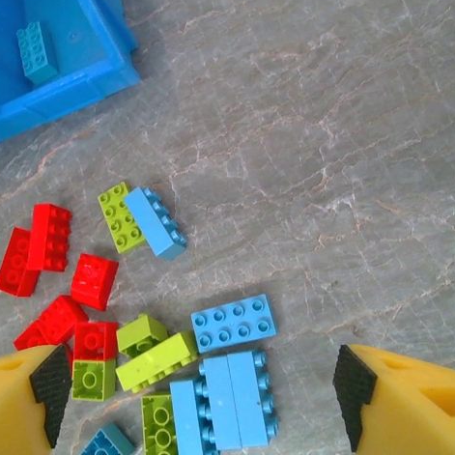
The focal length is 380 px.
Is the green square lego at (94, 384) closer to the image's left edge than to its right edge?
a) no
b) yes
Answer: b) yes
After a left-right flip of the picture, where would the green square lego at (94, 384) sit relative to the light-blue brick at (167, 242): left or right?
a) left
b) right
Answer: b) right
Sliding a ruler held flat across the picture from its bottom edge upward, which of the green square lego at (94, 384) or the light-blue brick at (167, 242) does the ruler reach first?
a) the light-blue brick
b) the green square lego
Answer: b) the green square lego
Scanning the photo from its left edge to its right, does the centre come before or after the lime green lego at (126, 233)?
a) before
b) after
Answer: b) after
